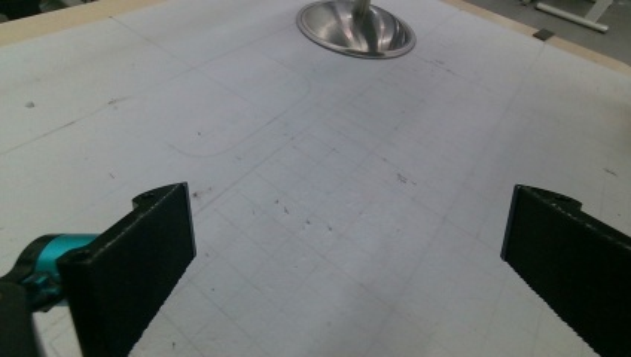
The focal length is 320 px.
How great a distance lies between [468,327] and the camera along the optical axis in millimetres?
177

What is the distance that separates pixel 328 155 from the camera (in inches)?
9.78

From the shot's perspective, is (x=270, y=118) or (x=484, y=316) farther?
(x=270, y=118)

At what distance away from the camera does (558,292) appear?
0.072 meters

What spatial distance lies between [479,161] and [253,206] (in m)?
0.190

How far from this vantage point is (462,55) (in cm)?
38.9

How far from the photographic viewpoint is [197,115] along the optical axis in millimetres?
257

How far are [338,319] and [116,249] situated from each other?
134mm

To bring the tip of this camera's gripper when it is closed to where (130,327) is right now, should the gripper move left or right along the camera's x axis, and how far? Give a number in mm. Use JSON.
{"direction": "left", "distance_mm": 47}

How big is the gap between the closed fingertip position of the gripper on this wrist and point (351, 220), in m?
0.102

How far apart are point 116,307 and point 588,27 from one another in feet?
9.442

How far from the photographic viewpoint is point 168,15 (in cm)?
35.3

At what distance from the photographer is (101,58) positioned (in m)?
0.288

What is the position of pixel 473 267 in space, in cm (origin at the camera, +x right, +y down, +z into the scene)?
(10.0, 5.6, 20.2)

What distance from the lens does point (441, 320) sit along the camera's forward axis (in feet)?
0.582

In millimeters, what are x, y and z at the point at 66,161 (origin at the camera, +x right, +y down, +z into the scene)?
(-165, -11, 212)

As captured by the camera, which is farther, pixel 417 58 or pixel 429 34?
pixel 429 34

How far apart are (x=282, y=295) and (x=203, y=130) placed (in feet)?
0.463

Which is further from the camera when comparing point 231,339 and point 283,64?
point 283,64

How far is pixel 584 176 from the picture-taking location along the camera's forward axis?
275 millimetres

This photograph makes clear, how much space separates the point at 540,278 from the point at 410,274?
0.398 ft

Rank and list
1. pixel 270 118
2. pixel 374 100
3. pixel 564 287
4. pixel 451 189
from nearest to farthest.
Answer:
1. pixel 564 287
2. pixel 451 189
3. pixel 270 118
4. pixel 374 100

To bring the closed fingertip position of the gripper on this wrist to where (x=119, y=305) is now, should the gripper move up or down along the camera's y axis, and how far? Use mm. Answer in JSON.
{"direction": "down", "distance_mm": 17}

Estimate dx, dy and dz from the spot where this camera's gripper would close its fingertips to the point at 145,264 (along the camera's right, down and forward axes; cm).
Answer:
(-4.7, 1.2, -4.2)

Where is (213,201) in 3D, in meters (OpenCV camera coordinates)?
(-0.065, 0.015, 0.207)

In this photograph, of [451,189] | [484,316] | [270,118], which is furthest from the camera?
[270,118]
